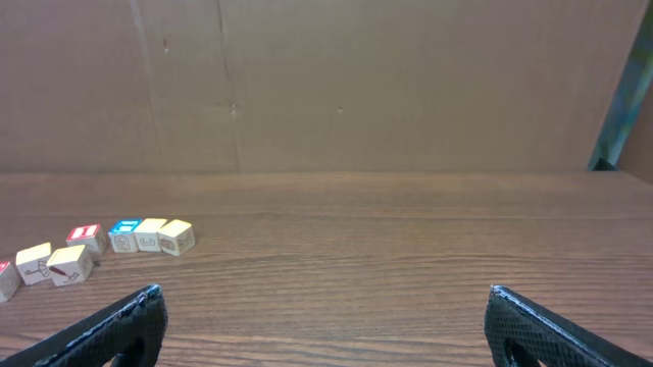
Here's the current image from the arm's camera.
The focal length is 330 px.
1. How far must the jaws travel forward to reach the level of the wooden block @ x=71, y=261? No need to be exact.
21cm
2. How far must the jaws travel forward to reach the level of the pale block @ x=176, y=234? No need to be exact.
26cm
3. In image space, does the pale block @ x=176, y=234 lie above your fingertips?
Yes
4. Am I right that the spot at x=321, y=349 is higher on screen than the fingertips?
No
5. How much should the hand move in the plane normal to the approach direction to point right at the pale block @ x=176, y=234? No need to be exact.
Left: 18cm, then down: 15cm
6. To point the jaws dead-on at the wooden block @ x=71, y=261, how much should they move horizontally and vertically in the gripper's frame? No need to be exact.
Left: 27cm, then down: 15cm
